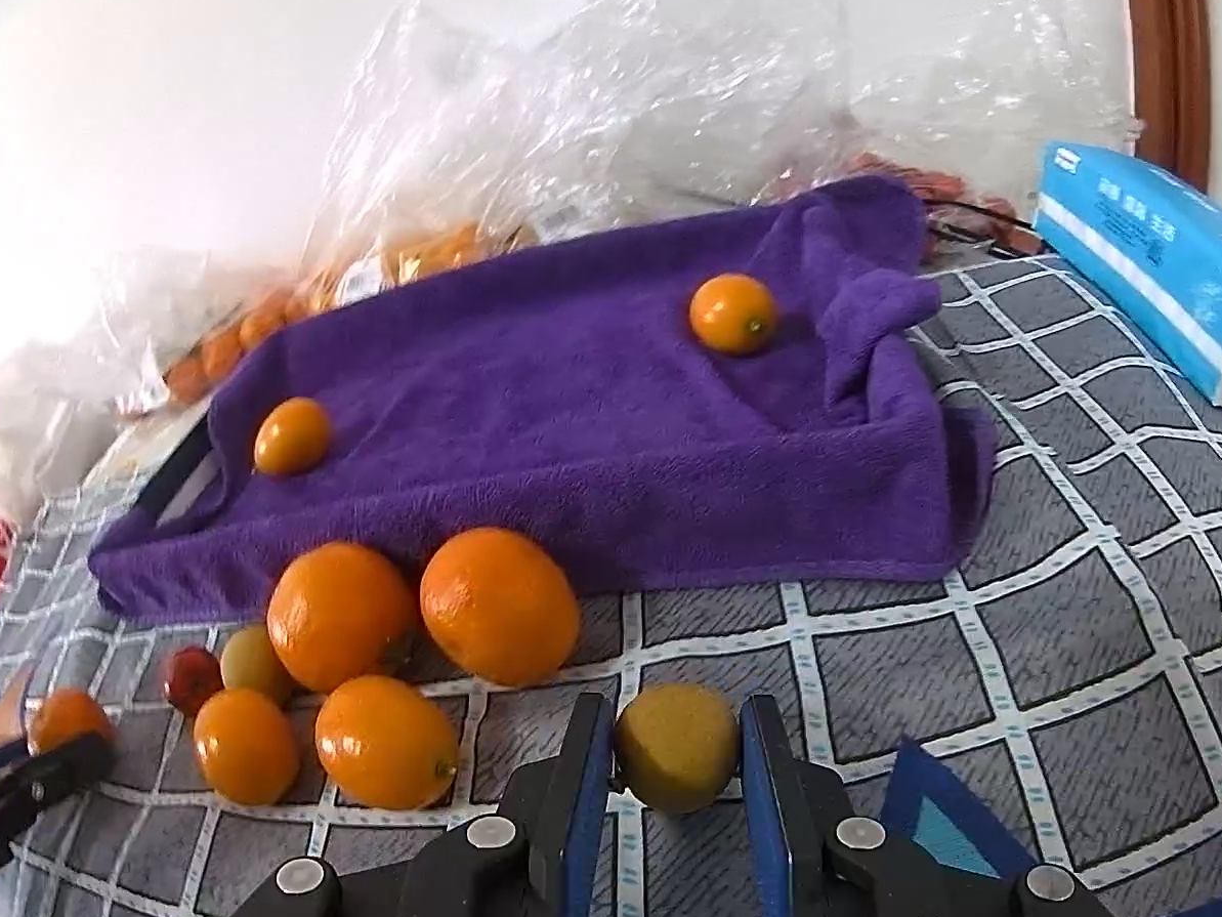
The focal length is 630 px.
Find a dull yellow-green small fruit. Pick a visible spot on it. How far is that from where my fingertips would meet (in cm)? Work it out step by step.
Where the fingertips would meet: pixel (681, 727), depth ≈ 12.9 cm
Dull yellow-green small fruit: pixel (677, 732), depth ≈ 10.5 cm
Ahead = object depth - fingertip depth = 10.5 - 12.9 = -2.4 cm
Right of the fingertips ≈ -0.1 cm
Down from the fingertips ≈ -0.6 cm
Straight-line distance = √(ahead² + right² + down²) = √((-2.4)² + (-0.1)² + (-0.6)²) = 2.5 cm
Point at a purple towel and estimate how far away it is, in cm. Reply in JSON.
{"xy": [541, 393], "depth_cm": 24.6}
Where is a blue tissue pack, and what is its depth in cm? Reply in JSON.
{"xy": [1178, 301], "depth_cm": 17.0}
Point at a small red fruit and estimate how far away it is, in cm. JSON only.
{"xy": [194, 680], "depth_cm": 16.0}
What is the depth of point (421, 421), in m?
0.25
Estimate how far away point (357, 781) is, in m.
0.12
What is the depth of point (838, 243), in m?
0.24
